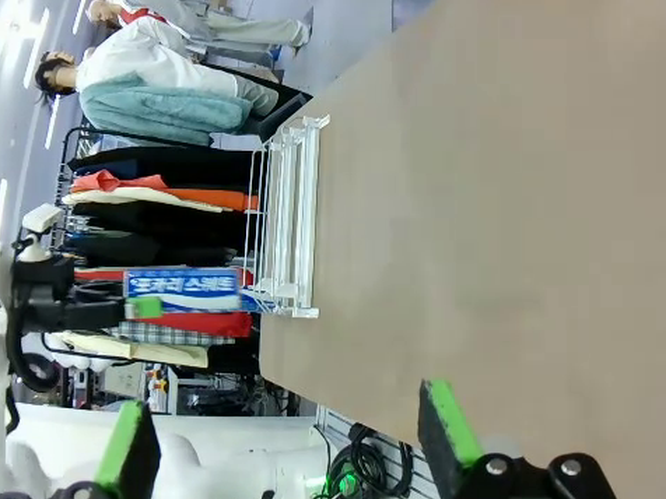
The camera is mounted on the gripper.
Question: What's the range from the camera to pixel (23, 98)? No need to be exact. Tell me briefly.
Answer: 3.96 m, roughly.

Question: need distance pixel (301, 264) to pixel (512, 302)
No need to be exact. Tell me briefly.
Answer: Roughly 0.53 m in a straight line.

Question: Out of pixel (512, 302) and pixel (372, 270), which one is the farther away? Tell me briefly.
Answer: That would be pixel (372, 270).

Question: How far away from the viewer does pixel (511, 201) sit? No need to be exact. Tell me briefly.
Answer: The depth is 0.50 m.

